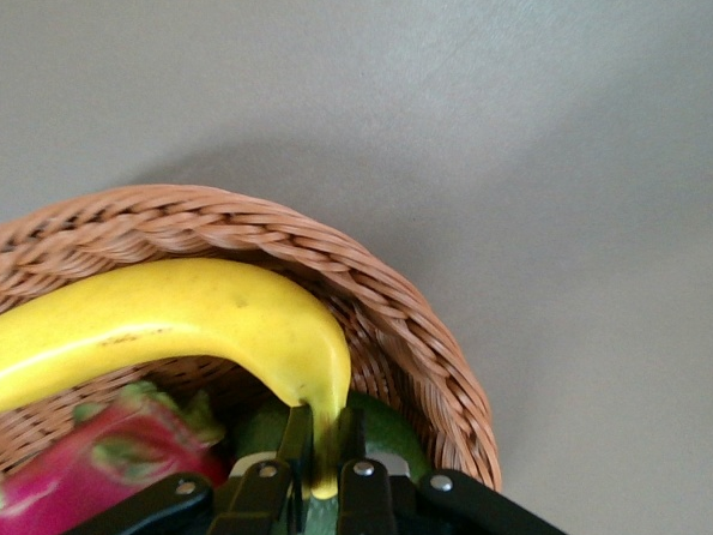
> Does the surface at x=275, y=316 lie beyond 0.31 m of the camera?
No
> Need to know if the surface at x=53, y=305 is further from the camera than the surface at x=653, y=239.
No
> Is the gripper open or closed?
Mostly closed
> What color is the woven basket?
Light brown
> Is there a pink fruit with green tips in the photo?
Yes
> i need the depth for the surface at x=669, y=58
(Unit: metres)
0.209
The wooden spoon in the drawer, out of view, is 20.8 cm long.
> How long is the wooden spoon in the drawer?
The wooden spoon is 20.8 cm long.
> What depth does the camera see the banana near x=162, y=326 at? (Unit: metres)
0.167
